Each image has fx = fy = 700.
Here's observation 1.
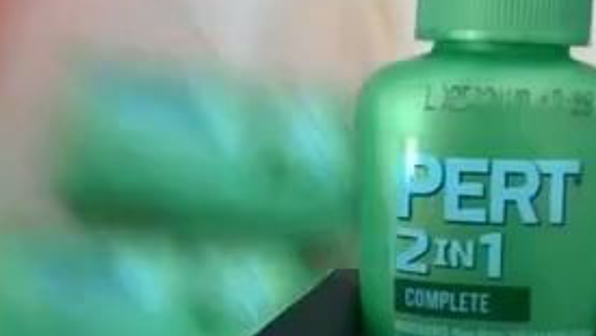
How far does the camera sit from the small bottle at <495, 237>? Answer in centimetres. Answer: 7.9 cm.
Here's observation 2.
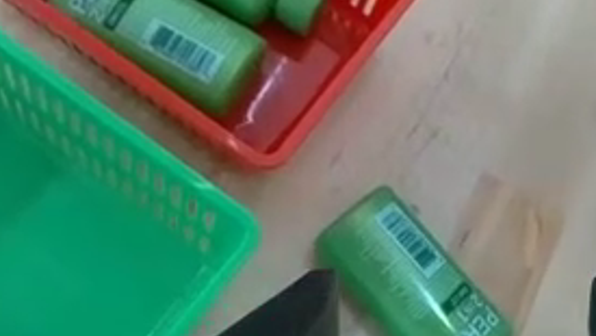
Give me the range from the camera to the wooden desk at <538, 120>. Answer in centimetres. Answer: 30.8 cm.
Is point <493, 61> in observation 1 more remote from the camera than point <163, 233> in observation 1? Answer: No.
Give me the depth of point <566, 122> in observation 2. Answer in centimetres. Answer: 31.0 cm.
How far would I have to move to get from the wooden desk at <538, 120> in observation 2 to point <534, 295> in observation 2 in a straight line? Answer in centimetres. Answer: 8.1 cm.
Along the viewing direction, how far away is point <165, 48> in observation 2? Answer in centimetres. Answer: 27.5 cm.
